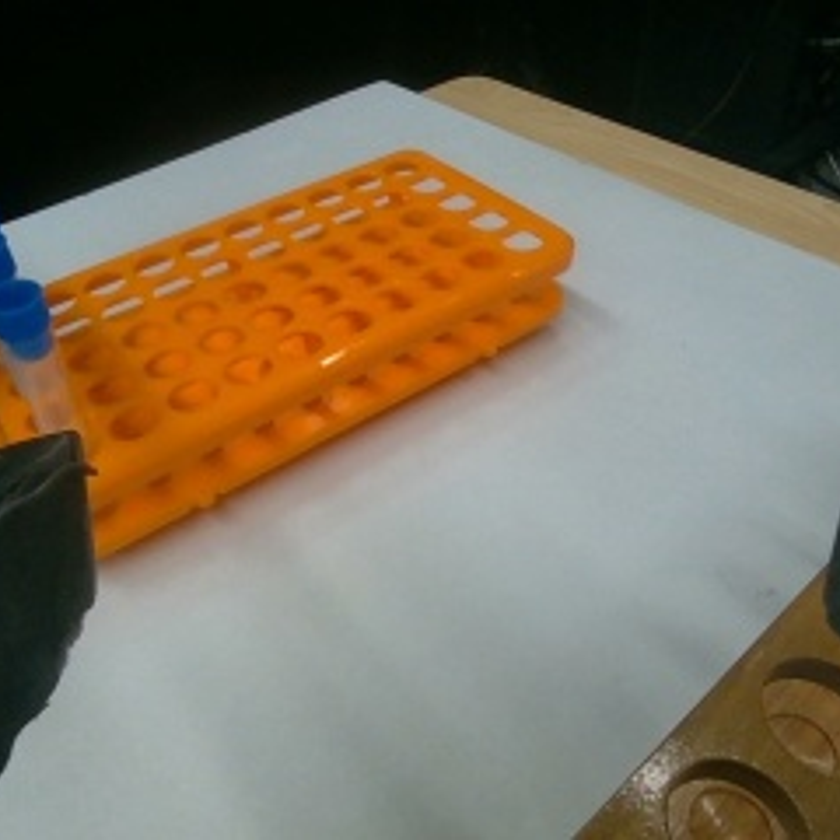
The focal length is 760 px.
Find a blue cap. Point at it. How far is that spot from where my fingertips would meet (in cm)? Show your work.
Where the fingertips would meet: pixel (440, 463), depth: about 11.2 cm
Blue cap: pixel (12, 306), depth: about 20.7 cm
Forward = object depth - fingertip depth = 20.7 - 11.2 = 9.5 cm
Right of the fingertips: about -10.9 cm
Down from the fingertips: about -3.7 cm
Total distance = sqrt(forward^2 + right^2 + down^2) = sqrt(9.5^2 + (-10.9)^2 + (-3.7)^2) = 14.9 cm
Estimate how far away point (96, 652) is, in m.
0.254
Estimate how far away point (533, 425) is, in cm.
31.7
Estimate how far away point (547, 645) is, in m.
0.246
